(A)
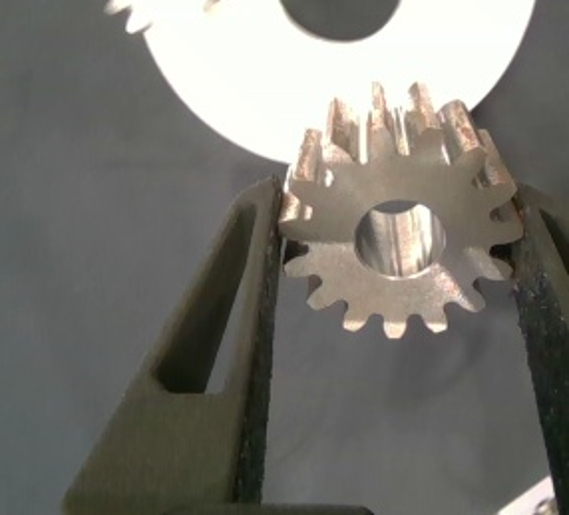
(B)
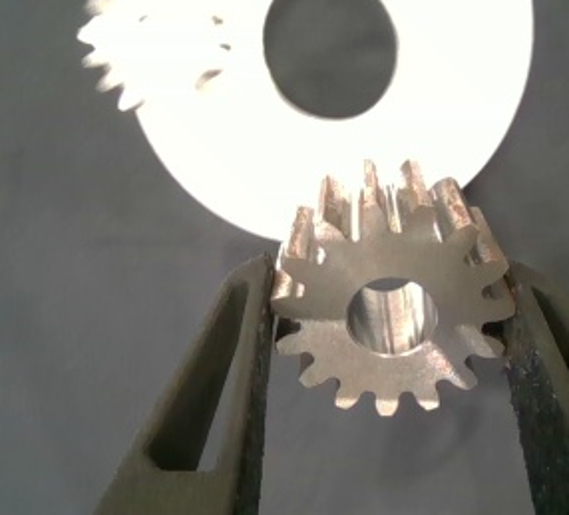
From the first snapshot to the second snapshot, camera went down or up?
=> up
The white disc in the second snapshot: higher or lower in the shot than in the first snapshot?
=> lower
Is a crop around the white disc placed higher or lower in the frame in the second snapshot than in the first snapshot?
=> lower
